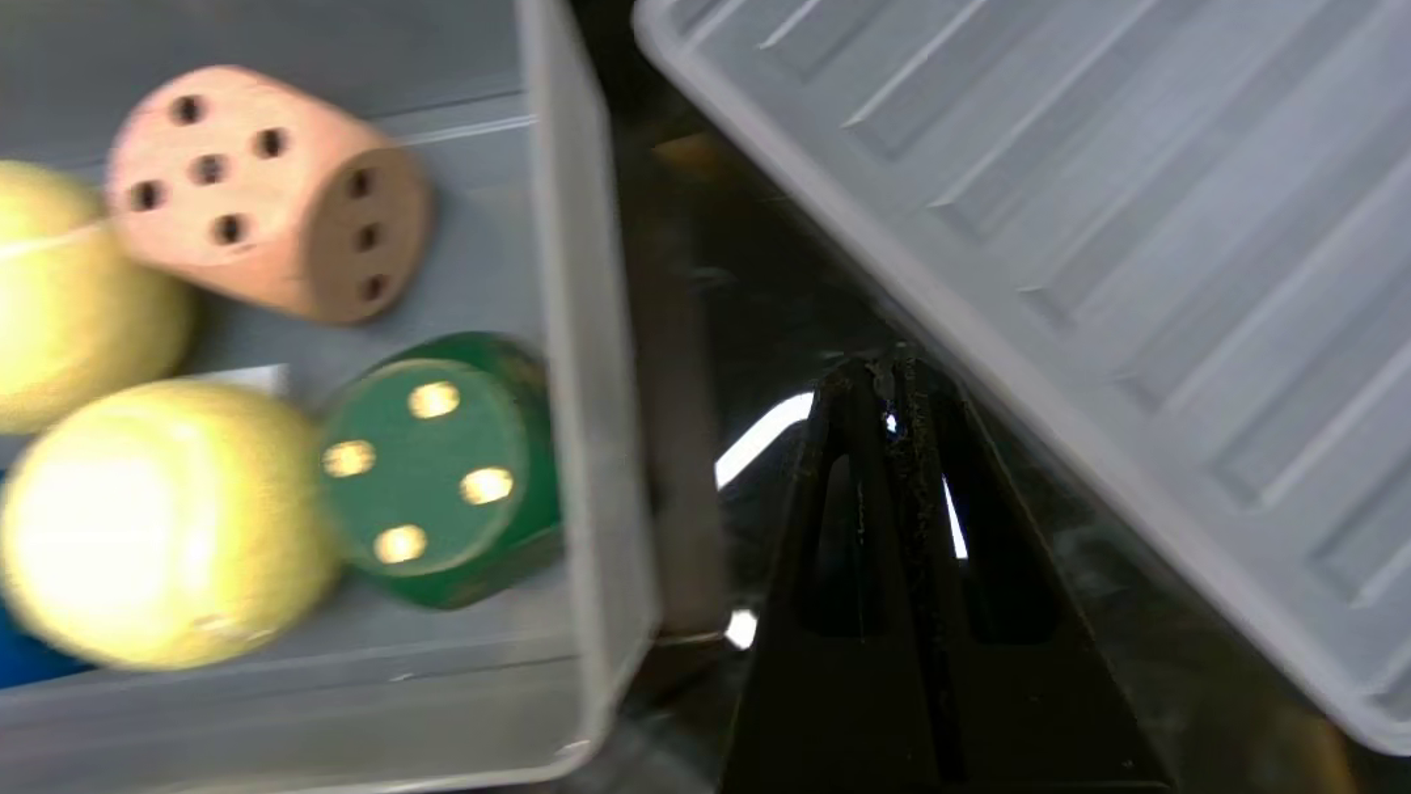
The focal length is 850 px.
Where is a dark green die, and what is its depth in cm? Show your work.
Position in the image: (442, 471)
Endpoints: (420, 345), (460, 605)
Apparent span = √((460 - 420)² + (605 - 345)²) = 263 px
Physical span ≈ 5.6 cm
Depth = focal length · physical span / apparent span = 850 · 5.6 / 263 = 18.1 cm
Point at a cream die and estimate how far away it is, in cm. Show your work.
Position in the image: (271, 193)
Endpoints: (229, 295), (311, 96)
Apparent span = √((311 - 229)² + (295 - 96)²) = 215 px
Physical span ≈ 4.8 cm
Depth = focal length · physical span / apparent span = 850 · 4.8 / 215 = 19.0 cm
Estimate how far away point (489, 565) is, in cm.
17.5
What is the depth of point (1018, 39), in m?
0.22
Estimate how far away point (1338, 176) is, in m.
0.21
